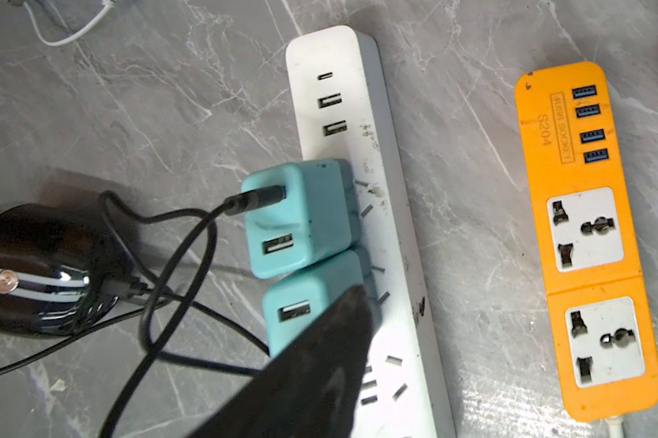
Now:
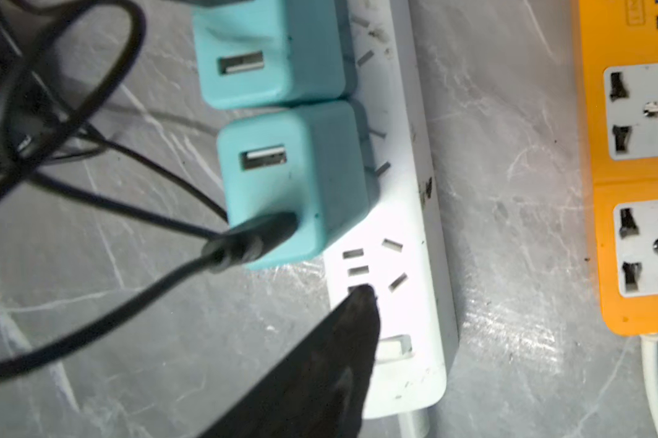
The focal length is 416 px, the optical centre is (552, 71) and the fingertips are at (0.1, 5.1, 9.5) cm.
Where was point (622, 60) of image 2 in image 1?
[560, 191]
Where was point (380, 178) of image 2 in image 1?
[381, 306]
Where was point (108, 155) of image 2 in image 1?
[174, 305]
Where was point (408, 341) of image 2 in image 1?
out of view
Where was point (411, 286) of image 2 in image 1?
[410, 394]
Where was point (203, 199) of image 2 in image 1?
[247, 335]
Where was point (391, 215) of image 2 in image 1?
[391, 335]
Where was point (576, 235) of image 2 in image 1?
[547, 334]
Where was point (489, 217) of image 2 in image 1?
[474, 325]
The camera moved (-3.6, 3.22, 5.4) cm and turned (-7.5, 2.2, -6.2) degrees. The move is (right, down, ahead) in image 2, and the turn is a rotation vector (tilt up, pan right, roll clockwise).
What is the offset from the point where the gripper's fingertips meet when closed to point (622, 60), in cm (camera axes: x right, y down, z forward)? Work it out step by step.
In image 1: (560, 191)
Lens distortion: small
Corrected for the turn = (560, 191) rotated by (7.5, -2.2, 6.2) degrees = (534, 133)
Parallax in x = 534 - 622 = -88 px
Pixels from centre = 534 - 552 = -18 px
Depth = (focal length * move right - pixels from centre * move ahead) / parallax = (416 * (-3.6) - (-18) * 5.4) / (-88) = (-1497.6 - (-97.2)) / (-88) = -1400.4 / (-88) = 15.9 cm
Right of the camera = (x - centre x) * depth / focal length = (622 - 552) * 15.9 / 416 = 2.7 cm
Down from the camera = (y - centre y) * depth / focal length = (60 - 71) * 15.9 / 416 = -0.4 cm
Offset = (right, down, depth) - fingertips = (2.7, -0.4, 15.9) - (0.1, 5.1, 9.5) = (2.6, -5.5, 6.4) cm
Would the fingertips close on that exact spot? no
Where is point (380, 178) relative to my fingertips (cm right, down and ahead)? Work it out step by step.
In image 1: (381, 306)
Lens distortion: small, but non-square pixels can throw off triangulation
Depth ~ 16.1 cm
Right of the camera ~ -6.7 cm
Down from the camera ~ 3.9 cm
Offset = (right, down, depth) - fingertips = (-6.7, 3.9, 16.1) - (0.1, 5.1, 9.5) = (-6.8, -1.2, 6.6) cm
Would the fingertips close on that exact spot? no
